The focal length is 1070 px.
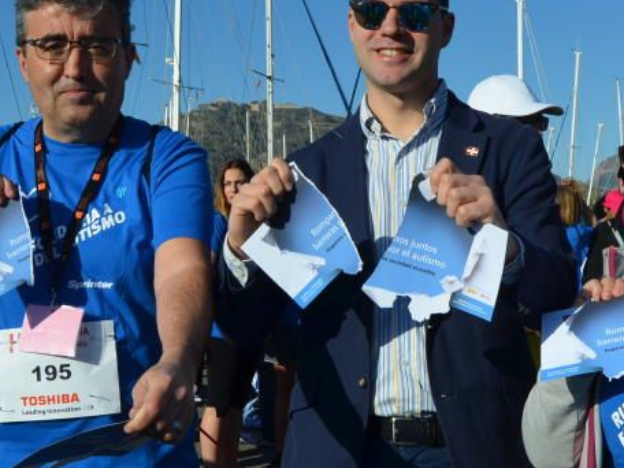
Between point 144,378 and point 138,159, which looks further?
point 138,159

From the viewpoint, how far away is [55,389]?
2.14m

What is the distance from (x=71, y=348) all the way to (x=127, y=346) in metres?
0.13

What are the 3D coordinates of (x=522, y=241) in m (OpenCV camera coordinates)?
(0.42, 0.01, 2.12)

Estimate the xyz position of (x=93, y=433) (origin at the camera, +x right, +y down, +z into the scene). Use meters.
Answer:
(-0.38, 0.35, 1.90)

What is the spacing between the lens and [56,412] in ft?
7.04

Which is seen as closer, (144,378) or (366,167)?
(144,378)

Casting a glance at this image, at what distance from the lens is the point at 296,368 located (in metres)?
2.52

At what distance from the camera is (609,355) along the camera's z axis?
6.58 ft

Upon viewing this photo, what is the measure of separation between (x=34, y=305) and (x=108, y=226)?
0.22m

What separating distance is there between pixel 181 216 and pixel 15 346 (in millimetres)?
420

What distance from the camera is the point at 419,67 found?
2448 mm

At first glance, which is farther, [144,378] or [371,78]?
[371,78]

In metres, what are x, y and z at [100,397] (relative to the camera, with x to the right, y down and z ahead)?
(-0.42, 0.33, 2.15)

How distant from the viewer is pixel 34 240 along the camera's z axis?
7.15 feet

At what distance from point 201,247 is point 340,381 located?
0.46m

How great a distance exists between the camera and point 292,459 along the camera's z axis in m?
2.48

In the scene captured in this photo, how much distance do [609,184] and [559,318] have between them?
467 centimetres

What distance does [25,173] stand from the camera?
2.32 meters

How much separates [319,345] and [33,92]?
0.84 meters

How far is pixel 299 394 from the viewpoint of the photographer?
98.1 inches
